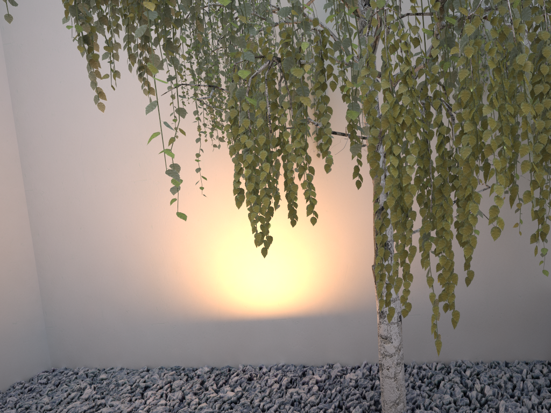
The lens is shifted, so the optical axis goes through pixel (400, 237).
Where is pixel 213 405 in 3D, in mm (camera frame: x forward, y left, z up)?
(2249, 926, -836)

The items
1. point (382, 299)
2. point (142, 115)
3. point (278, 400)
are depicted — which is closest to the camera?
point (382, 299)

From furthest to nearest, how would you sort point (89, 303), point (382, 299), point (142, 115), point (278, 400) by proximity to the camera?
point (89, 303) → point (142, 115) → point (278, 400) → point (382, 299)

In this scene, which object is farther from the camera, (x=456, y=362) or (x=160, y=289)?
(x=160, y=289)

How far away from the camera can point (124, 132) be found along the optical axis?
105 inches

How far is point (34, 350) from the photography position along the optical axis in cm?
283

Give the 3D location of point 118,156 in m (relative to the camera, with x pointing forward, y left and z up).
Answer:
(2.69, 1.70, 0.48)

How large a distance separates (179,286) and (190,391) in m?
0.65

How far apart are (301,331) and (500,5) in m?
2.17

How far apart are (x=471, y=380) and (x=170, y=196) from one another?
2.02m

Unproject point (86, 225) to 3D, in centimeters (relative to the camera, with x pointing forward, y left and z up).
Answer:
(278, 195, 7)

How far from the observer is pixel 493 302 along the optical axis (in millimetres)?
2454

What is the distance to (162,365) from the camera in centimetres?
281

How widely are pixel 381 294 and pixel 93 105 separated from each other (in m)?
2.56

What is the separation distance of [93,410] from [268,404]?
36.2 inches

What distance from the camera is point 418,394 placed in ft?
7.11

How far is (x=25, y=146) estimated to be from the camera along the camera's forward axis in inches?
109

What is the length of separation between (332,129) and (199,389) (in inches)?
62.0

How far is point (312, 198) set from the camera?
41.2 inches

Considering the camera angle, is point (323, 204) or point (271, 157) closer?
point (271, 157)

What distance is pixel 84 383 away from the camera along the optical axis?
2636mm

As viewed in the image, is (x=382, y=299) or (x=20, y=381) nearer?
(x=382, y=299)

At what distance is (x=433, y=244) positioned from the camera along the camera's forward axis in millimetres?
2467
